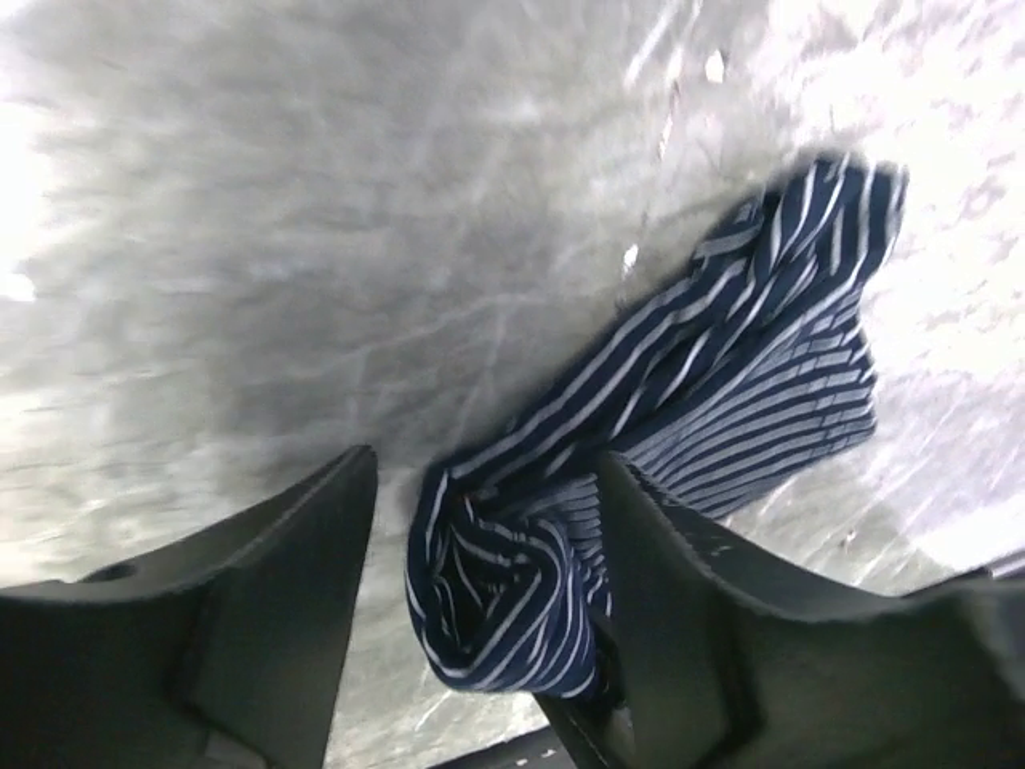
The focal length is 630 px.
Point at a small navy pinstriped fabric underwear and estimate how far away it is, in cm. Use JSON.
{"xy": [734, 380], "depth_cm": 17.6}
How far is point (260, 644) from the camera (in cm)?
8.6
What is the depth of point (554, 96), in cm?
12.6
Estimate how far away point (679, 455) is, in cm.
18.5
